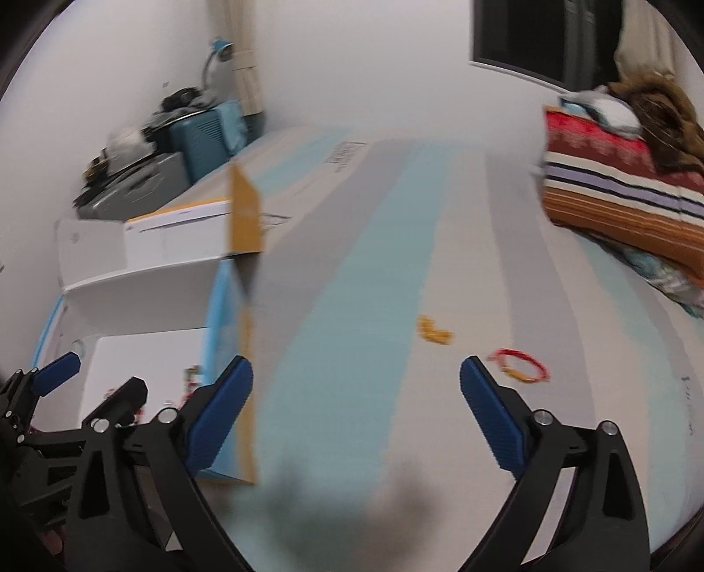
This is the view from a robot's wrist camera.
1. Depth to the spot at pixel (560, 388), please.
About 11.0in.
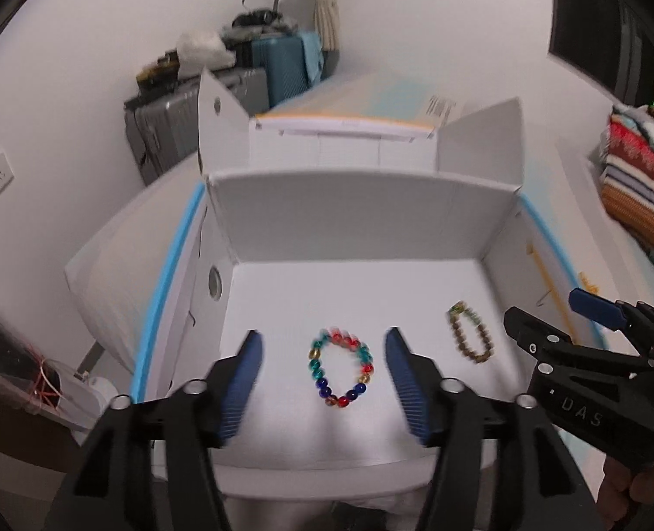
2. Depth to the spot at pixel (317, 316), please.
About 10.5in.
